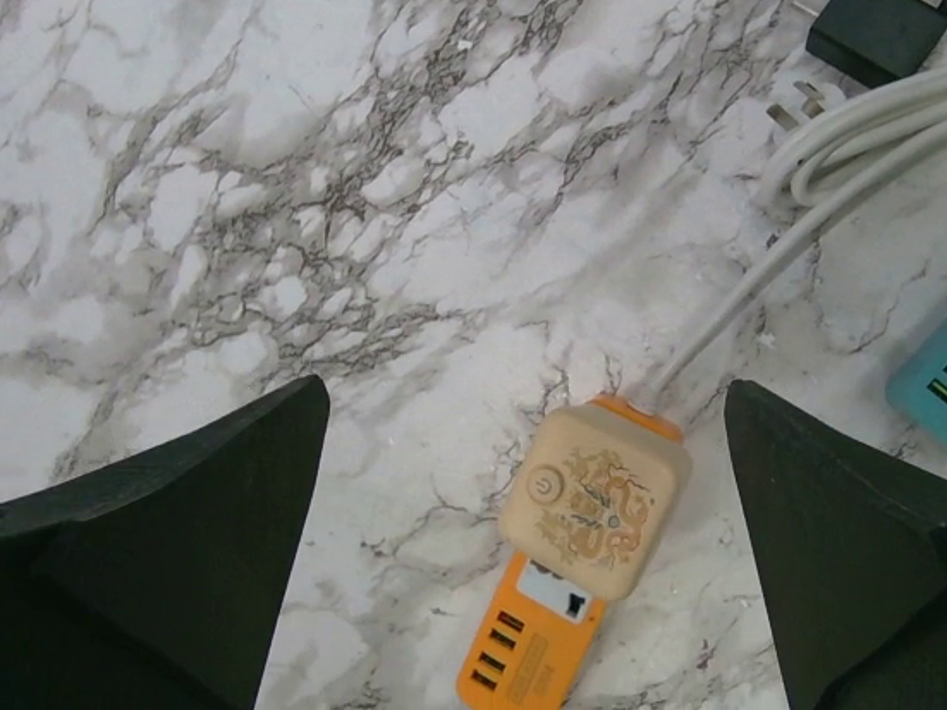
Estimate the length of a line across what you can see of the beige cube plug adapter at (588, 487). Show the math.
Physical size ≈ 5.5 cm
Opposite edges: (526, 457), (664, 524)
Size in pixels = √((664 − 526)² + (524 − 457)²) = 153 px
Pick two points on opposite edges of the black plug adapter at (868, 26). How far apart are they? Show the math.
Physical size ≈ 4.9 cm
Opposite edges: (828, 2), (925, 60)
Size in pixels = √((925 − 828)² + (60 − 2)²) = 113 px
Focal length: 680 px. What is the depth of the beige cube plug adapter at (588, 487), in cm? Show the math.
Distance = focal length × physical size ÷ size in pixels = 680 × 5.5 ÷ 153 = 24.4 cm
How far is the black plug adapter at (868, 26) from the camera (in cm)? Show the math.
Distance = focal length × physical size ÷ size in pixels = 680 × 4.9 ÷ 113 = 29.5 cm
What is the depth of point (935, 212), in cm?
30.4
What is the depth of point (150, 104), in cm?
42.1
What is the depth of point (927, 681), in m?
0.07
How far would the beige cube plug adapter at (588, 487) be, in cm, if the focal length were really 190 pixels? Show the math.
Distance = focal length × physical size ÷ size in pixels = 190 × 5.5 ÷ 153 = 6.8 cm
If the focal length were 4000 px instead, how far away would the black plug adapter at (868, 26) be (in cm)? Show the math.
Distance = focal length × physical size ÷ size in pixels = 4000 × 4.9 ÷ 113 = 173.5 cm
